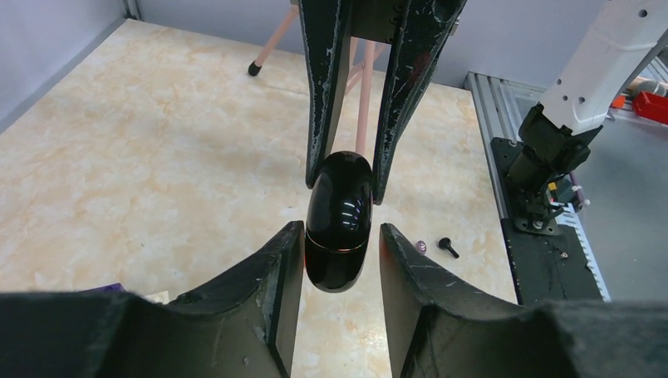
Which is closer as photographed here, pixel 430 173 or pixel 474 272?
pixel 474 272

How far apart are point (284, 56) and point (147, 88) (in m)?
0.26

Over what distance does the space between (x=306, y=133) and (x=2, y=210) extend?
39.2 centimetres

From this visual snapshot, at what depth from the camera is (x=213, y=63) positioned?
658mm

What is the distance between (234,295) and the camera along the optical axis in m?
0.08

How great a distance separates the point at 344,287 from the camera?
0.13 metres

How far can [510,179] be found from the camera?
1.844ft

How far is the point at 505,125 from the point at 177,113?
582mm

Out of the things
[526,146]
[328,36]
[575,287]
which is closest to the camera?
[328,36]

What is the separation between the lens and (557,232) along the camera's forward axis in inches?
20.39

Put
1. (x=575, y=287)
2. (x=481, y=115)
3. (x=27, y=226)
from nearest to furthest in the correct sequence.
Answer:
(x=27, y=226)
(x=575, y=287)
(x=481, y=115)

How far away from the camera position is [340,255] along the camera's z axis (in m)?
0.12

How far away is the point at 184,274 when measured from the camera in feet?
1.32

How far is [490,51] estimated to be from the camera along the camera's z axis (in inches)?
29.20

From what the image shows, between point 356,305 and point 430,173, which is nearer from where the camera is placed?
point 356,305

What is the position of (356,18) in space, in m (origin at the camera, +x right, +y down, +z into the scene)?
(0.010, -0.074, 0.155)

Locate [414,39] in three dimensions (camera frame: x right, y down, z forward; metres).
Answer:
(0.027, -0.050, 0.118)

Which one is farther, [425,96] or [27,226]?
[425,96]

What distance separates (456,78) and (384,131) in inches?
29.24

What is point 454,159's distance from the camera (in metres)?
0.59

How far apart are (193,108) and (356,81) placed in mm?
275

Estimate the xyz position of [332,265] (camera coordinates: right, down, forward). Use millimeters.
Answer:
(0, 26, 125)

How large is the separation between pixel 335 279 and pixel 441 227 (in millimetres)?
402
